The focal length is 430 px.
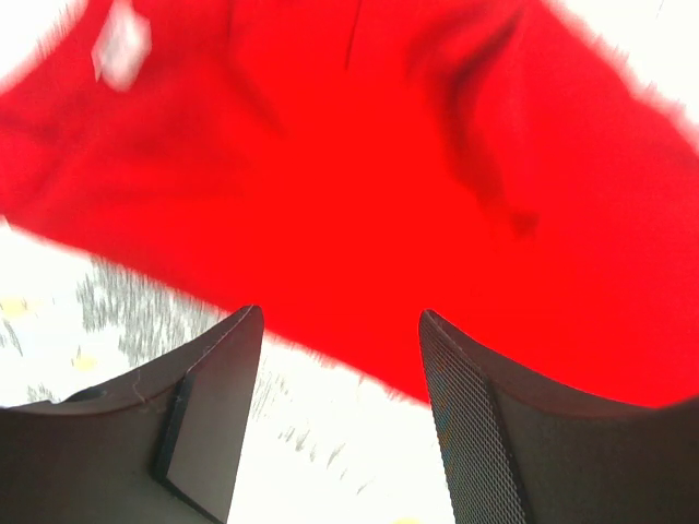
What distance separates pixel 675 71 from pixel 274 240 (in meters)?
0.247

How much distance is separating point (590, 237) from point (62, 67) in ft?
0.976

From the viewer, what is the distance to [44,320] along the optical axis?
23.3 cm

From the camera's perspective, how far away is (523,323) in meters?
0.270

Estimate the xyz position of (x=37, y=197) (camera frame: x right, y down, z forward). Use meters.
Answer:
(-0.147, -0.033, 0.205)

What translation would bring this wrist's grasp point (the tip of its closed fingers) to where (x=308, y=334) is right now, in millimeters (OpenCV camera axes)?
(-18, 22, 102)

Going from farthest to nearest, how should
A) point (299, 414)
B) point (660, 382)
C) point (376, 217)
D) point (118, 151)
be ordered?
1. point (660, 382)
2. point (299, 414)
3. point (376, 217)
4. point (118, 151)

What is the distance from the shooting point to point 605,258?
26.3 centimetres

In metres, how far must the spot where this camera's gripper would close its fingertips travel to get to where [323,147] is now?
0.104

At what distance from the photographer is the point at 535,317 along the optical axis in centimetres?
26.9

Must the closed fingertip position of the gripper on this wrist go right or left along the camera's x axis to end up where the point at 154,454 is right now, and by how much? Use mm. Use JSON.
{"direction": "left", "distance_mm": 28}

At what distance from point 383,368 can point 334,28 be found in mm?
190

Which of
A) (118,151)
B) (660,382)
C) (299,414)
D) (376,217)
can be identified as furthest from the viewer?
(660,382)

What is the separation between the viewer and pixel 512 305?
0.865ft

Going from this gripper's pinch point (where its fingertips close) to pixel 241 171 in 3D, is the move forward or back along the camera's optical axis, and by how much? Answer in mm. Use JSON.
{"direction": "forward", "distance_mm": 66}

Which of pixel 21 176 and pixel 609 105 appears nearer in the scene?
pixel 21 176

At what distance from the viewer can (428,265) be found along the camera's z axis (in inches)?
9.67

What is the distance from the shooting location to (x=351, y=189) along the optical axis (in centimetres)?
22.7

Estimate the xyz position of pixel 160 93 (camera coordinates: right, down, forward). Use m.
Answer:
(-0.084, -0.080, 0.198)

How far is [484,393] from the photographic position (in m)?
0.081

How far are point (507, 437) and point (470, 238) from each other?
0.186m

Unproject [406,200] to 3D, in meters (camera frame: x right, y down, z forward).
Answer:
(0.036, -0.036, 0.233)

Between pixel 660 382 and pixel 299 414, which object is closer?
pixel 299 414

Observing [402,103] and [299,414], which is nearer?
[402,103]

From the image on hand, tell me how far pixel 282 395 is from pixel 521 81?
0.227 m

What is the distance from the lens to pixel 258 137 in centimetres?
21.2

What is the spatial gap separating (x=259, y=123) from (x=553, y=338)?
0.224 metres
